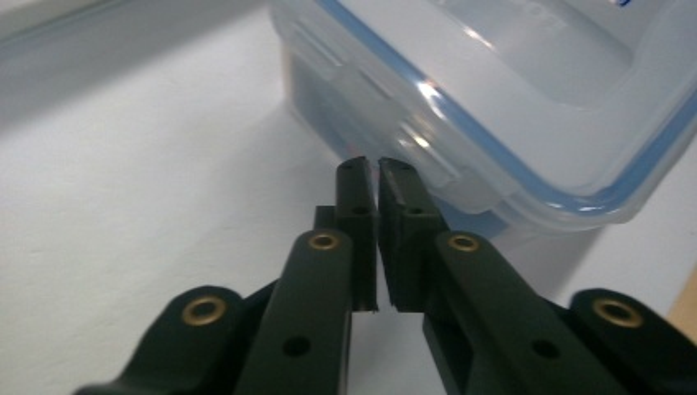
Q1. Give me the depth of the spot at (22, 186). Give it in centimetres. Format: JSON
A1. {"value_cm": 12.8}

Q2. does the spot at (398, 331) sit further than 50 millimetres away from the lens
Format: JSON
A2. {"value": true}

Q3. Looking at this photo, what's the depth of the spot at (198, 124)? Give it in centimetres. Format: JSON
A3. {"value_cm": 15.0}

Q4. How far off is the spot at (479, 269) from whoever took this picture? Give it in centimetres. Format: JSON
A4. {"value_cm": 6.7}

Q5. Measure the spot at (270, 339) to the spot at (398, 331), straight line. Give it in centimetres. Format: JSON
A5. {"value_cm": 8.2}

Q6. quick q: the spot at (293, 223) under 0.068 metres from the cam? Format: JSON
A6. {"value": false}

